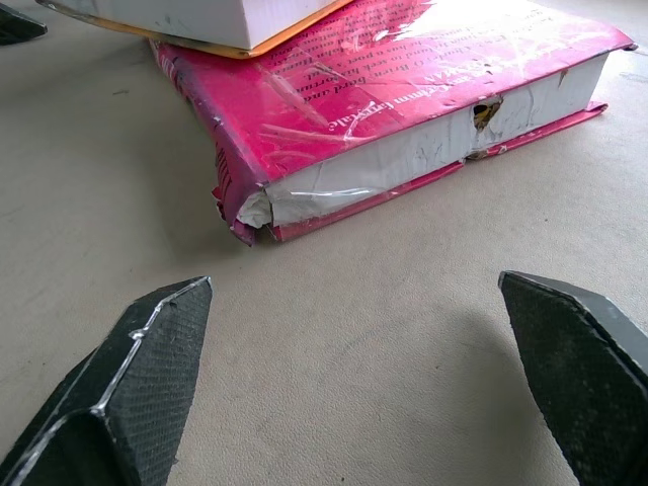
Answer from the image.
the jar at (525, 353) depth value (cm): can't see any jar
the pink book at (405, 122) depth (cm): 12.3
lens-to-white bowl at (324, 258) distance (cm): no white bowl in view
